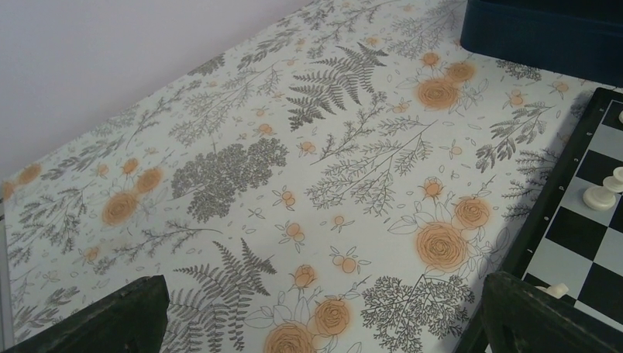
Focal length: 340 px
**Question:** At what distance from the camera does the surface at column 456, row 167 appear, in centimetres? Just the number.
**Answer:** 30.9

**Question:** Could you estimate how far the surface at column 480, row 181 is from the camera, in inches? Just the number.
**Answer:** 11.7

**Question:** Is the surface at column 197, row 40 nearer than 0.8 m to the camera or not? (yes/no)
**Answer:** yes

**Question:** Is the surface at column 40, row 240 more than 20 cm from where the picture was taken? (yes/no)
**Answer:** yes

